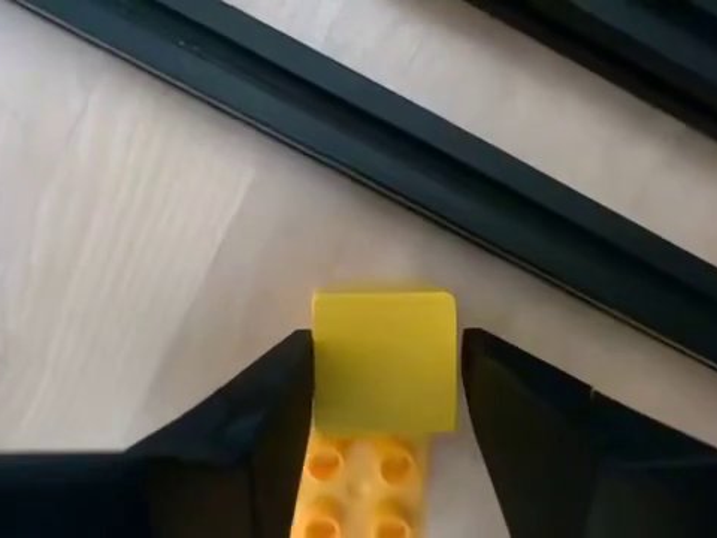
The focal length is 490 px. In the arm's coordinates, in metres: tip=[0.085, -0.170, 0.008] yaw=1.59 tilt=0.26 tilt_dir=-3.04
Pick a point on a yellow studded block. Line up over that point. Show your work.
Yellow studded block: pixel (366, 471)
Spot straight below the gripper: (399, 352)
Offset right in the image ≈ -0.008 m
Offset up in the image ≈ -0.027 m
Image right, in the arm's axes = (cos(yaw), sin(yaw)) = (cos(1.59), sin(1.59)) = (-0.019, 1.000)
Image up, in the arm's axes = (-sin(yaw), cos(yaw)) = (-1.000, -0.019)
Move = offset right × image right + offset up × image up = -0.008 × (-0.019, 1.000) + (-0.027) × (-1.000, -0.019) = (0.027, -0.007) m
Goal = tip + move = (0.085, -0.170) + (0.027, -0.007) = (0.112, -0.177) m
Length of the move = √(0.027² + (-0.007)²) = 0.028 m
Lined up before moving (within 0.02 m)? 0.028 ≥ 0.02, so no
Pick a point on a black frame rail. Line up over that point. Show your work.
Black frame rail: pixel (190, 39)
Spot straight below the gripper: (399, 352)
Offset right in the image ≈ -0.049 m
Offset up in the image ≈ 0.072 m
Image right, in the arm's axes = (cos(yaw), sin(yaw)) = (cos(1.59), sin(1.59)) = (-0.019, 1.000)
Image up, in the arm's axes = (-sin(yaw), cos(yaw)) = (-1.000, -0.019)
Move = offset right × image right + offset up × image up = -0.049 × (-0.019, 1.000) + 0.072 × (-1.000, -0.019) = (-0.071, -0.050) m
Goal = tip + move = (0.085, -0.170) + (-0.071, -0.050) = (0.014, -0.220) m
Length of the move = √((-0.071)² + (-0.050)²) = 0.087 m
Lined up before moving (within 0.02 m)? 0.087 ≥ 0.02, so no
